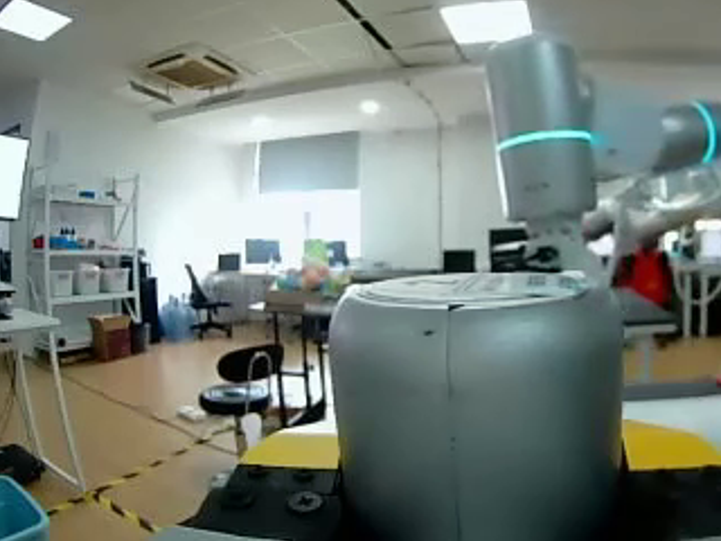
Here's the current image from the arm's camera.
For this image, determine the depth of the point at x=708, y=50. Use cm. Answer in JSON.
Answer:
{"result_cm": 282.2}
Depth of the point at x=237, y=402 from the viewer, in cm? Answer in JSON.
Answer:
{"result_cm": 177.9}
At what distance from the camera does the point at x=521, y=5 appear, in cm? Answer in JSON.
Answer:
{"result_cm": 270.2}
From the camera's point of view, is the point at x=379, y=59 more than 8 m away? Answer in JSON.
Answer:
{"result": false}
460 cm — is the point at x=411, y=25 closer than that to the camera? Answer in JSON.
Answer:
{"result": true}
